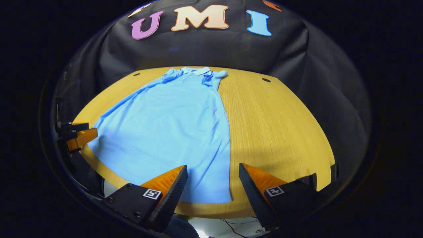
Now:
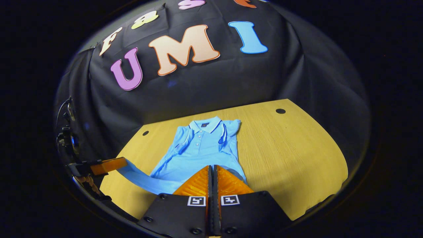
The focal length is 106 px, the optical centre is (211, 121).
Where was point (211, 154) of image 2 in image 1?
[193, 84]
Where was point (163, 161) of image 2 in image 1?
[146, 86]
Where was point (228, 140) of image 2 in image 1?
[212, 79]
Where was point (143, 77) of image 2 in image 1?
[157, 30]
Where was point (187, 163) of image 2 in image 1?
[168, 88]
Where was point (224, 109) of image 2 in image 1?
[215, 67]
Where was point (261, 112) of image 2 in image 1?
[247, 75]
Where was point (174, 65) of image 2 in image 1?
[187, 25]
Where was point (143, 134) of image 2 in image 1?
[134, 75]
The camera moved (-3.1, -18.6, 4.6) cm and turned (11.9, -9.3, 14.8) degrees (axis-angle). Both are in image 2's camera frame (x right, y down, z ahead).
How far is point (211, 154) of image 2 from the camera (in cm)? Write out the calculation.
Match in image 1: (193, 84)
Lens distortion: too large to triangulate
Depth ≈ 34.7 cm
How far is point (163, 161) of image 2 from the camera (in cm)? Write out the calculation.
Match in image 1: (146, 86)
Lens distortion: too large to triangulate
Depth ≈ 33.9 cm
